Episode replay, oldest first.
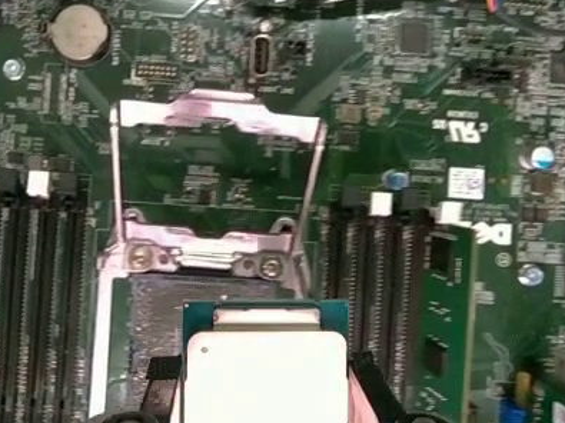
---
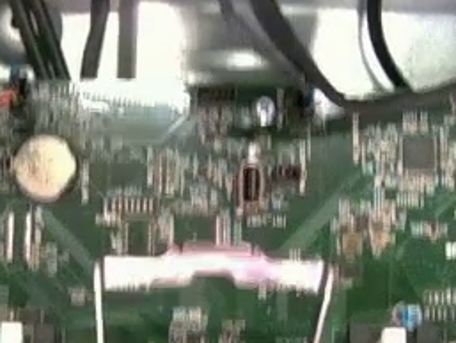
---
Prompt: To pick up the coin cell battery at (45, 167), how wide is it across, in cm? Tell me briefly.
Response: Maybe 2.1 cm.

